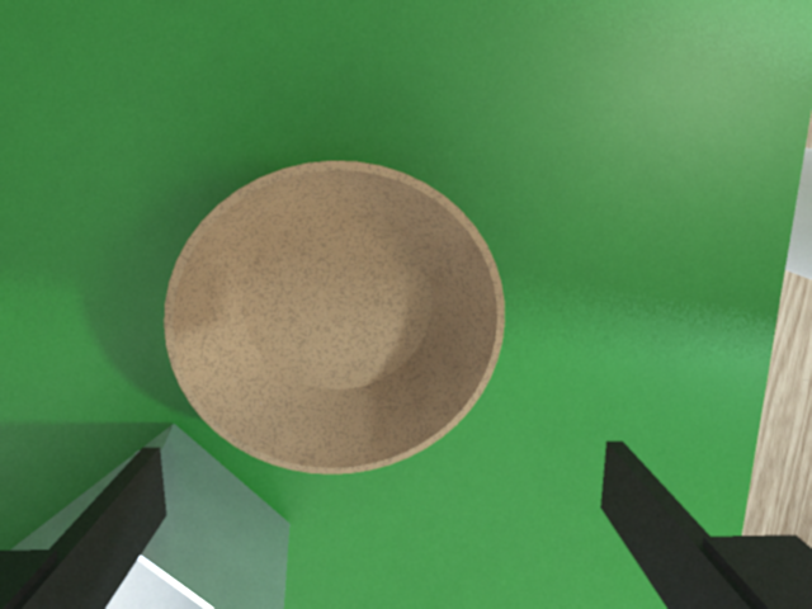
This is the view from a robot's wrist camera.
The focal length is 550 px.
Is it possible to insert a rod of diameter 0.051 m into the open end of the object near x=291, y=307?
Yes.
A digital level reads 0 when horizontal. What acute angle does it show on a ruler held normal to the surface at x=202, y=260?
Approximately 28°.
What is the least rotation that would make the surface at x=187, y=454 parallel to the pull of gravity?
Approximately 0°.
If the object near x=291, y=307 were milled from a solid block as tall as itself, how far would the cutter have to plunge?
Approximately 0.023 m.
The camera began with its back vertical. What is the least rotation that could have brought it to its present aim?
Approximately 68°.
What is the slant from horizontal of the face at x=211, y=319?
Approximately 53°.
